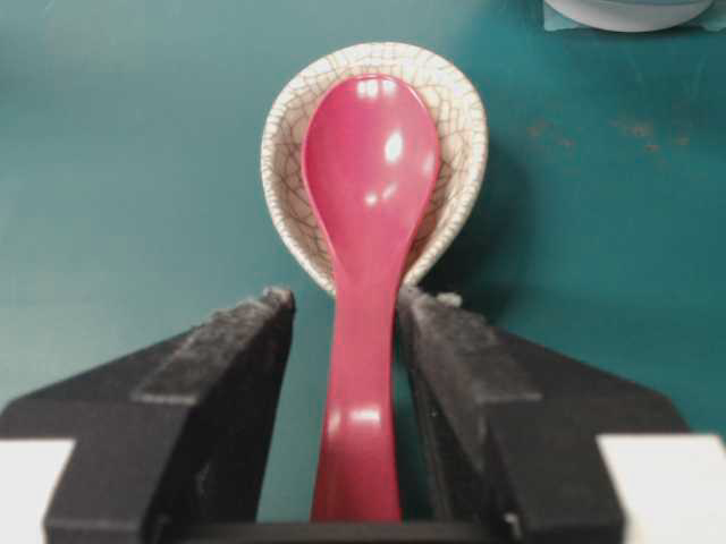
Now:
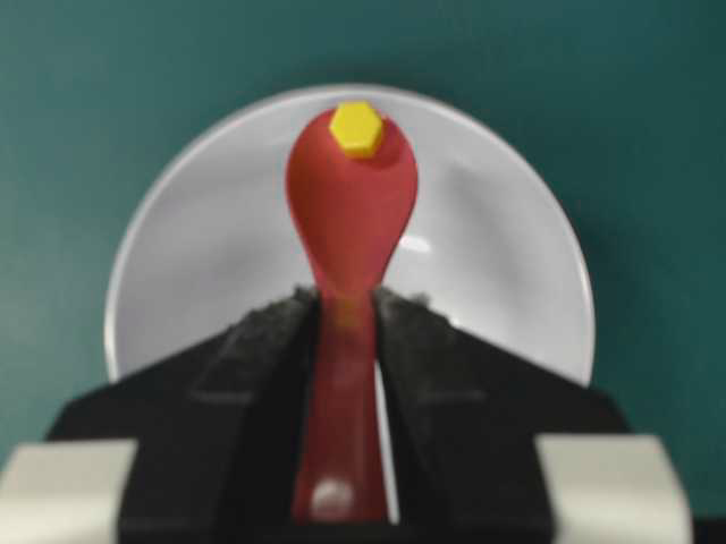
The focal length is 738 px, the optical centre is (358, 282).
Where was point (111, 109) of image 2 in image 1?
out of view
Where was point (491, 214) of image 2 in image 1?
out of view
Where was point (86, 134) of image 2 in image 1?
out of view
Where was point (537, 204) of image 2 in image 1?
out of view
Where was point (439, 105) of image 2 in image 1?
out of view
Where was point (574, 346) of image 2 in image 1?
out of view
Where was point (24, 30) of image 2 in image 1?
out of view
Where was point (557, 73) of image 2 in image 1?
out of view
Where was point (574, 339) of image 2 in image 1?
out of view
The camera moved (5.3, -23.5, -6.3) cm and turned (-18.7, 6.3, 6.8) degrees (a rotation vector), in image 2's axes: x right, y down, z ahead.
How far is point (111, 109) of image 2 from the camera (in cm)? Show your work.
In image 1: out of view, so can't triangulate
Estimated depth ≈ 31.5 cm
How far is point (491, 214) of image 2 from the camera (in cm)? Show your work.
In image 1: out of view, so can't triangulate
Estimated depth ≈ 26.2 cm
